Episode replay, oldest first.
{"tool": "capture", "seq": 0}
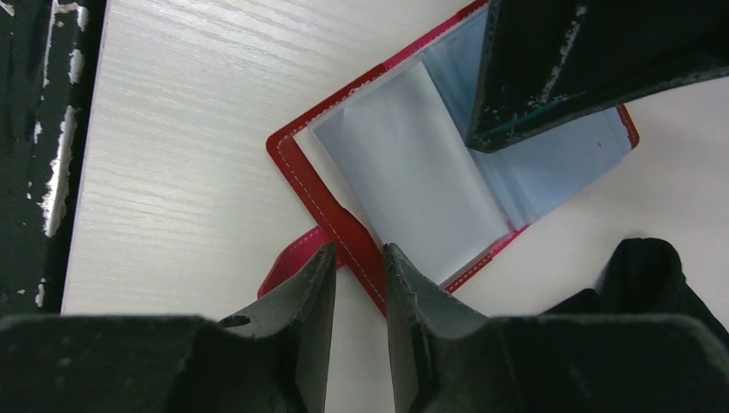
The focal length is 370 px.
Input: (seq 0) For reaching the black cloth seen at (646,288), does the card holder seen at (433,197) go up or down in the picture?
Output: Down.
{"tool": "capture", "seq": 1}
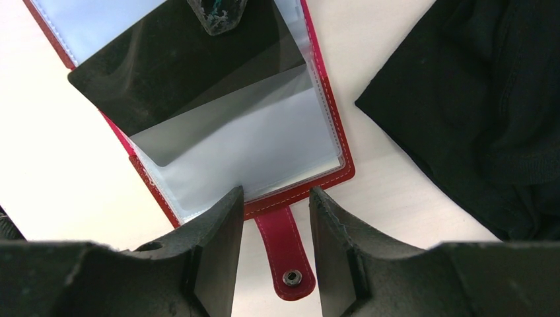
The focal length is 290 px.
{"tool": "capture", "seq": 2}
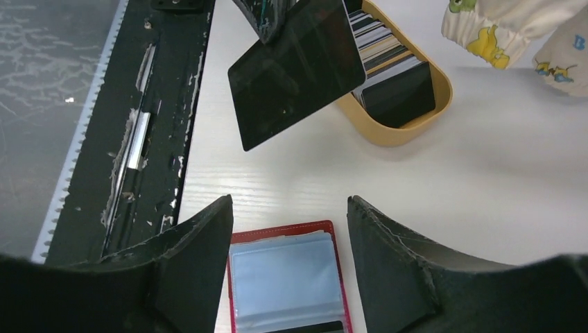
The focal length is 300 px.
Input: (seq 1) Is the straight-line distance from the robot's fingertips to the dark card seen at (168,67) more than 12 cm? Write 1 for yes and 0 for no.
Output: 0
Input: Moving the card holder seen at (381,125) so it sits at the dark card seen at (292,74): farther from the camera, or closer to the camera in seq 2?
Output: Closer.
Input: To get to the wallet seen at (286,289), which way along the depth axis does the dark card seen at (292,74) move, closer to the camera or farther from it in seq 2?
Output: Farther.
